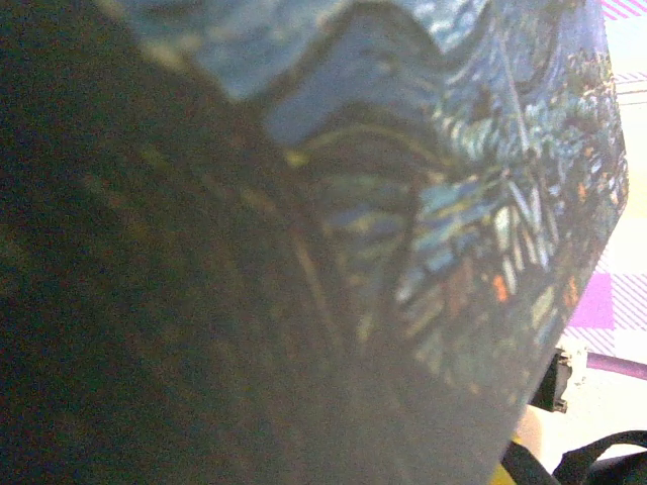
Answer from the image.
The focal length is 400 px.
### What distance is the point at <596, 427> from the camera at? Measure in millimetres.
The camera is separated from the point at <596, 427> by 599 mm.

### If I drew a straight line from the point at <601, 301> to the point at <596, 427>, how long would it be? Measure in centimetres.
The point at <601, 301> and the point at <596, 427> are 19.2 cm apart.

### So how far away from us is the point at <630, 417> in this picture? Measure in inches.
The camera sees the point at <630, 417> at a depth of 23.1 in.

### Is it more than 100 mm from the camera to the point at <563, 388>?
yes

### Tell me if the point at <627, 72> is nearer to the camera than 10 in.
no

